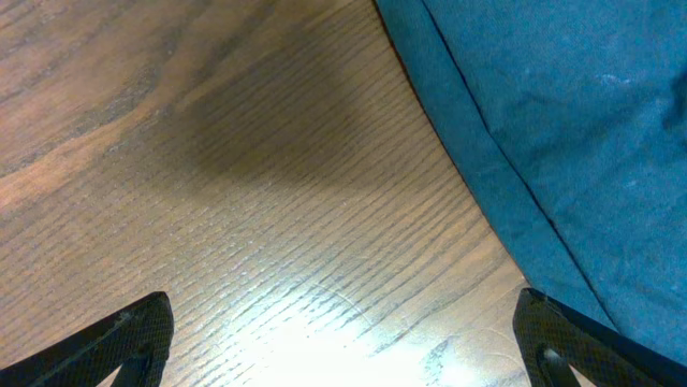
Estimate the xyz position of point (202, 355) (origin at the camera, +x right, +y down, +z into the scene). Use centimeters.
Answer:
(-7.1, 8.4, 17.8)

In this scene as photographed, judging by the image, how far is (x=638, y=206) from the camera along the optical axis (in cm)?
18.8

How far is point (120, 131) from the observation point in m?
0.172

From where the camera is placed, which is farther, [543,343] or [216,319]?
[216,319]

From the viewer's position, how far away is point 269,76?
17.8 cm

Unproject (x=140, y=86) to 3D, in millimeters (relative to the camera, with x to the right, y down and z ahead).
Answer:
(-100, -53, 173)

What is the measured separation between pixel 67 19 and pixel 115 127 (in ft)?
0.185

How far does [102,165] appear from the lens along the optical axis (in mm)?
172

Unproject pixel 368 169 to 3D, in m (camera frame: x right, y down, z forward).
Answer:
(0.015, -0.012, 0.184)

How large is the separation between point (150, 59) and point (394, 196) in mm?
142

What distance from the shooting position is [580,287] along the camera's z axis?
0.191 metres

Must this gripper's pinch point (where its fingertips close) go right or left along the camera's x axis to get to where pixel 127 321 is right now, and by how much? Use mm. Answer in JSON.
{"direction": "left", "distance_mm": 47}

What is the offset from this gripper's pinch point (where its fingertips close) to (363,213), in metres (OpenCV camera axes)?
(0.012, -0.024, 0.089)

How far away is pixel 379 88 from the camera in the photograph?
18.3 cm

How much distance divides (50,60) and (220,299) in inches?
5.66

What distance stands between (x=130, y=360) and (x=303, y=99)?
0.135 meters

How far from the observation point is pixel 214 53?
17.5cm

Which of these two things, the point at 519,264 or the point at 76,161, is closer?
the point at 76,161

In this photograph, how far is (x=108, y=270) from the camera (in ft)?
0.567

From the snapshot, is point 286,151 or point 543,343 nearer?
point 543,343

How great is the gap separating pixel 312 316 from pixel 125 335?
0.385ft

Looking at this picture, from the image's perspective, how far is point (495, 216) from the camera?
0.615 feet

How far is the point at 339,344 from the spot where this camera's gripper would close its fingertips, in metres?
0.101

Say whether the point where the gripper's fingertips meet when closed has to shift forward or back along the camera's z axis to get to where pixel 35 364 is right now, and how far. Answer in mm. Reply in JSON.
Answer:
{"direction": "back", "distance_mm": 36}

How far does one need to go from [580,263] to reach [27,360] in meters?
0.227
